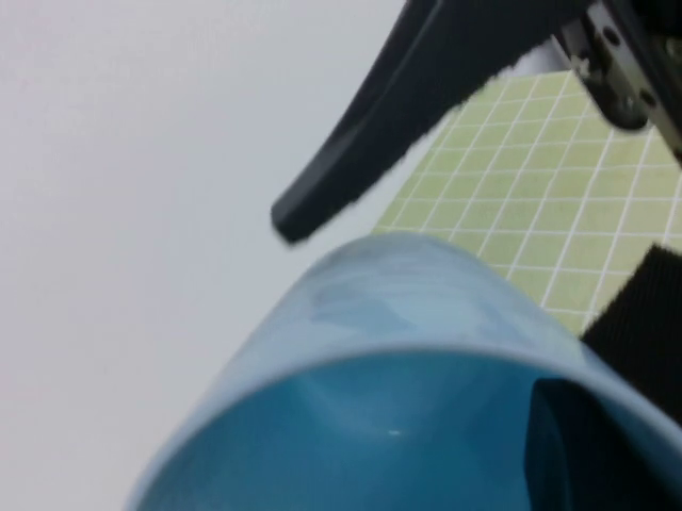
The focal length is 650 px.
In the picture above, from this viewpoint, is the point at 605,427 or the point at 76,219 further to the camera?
the point at 76,219

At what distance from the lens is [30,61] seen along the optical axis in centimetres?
43.3

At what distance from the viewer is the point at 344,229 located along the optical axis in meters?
0.762

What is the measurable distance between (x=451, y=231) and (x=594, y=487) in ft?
2.166

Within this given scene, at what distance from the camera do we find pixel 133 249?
52.7 cm

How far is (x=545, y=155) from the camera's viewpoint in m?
0.772

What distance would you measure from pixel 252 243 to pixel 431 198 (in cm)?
26.6

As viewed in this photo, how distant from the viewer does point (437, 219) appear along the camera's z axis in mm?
757

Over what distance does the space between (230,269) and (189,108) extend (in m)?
0.155

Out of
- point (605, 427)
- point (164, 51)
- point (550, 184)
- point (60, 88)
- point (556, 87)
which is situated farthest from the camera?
point (556, 87)

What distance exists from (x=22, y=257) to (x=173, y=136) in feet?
0.496

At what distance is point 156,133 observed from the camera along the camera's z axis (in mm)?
521

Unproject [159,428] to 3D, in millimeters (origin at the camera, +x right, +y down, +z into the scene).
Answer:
(-161, 144, 569)

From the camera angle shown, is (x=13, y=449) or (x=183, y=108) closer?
(x=13, y=449)

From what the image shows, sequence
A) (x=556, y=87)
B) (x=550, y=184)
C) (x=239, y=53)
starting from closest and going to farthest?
(x=239, y=53), (x=550, y=184), (x=556, y=87)

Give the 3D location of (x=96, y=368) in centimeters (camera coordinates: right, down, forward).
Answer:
(-19.4, 8.3, 51.4)

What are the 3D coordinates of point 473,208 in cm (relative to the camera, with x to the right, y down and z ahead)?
(15.0, -6.4, 74.7)

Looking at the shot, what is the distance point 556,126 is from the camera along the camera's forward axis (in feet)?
2.665

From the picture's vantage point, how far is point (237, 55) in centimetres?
56.7

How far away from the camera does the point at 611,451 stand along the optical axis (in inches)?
3.44

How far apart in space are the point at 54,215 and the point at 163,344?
0.148m

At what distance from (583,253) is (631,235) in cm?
4.6

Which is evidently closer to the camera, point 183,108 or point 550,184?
point 183,108
